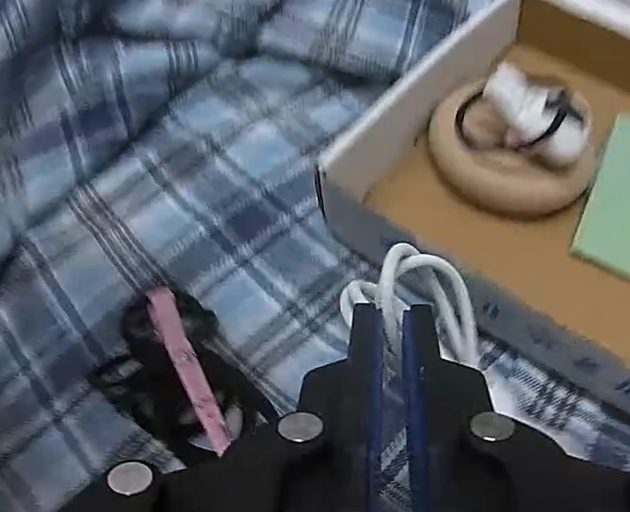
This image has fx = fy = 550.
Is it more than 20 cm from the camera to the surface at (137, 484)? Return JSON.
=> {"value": false}
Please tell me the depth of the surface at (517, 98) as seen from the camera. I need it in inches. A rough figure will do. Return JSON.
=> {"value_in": 8}
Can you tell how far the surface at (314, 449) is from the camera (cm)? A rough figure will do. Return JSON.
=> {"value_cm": 8}
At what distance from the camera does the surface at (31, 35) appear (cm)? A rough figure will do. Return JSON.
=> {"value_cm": 26}
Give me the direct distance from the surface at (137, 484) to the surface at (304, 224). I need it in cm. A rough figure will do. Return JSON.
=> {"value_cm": 18}
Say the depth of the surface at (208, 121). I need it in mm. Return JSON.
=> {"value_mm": 276}
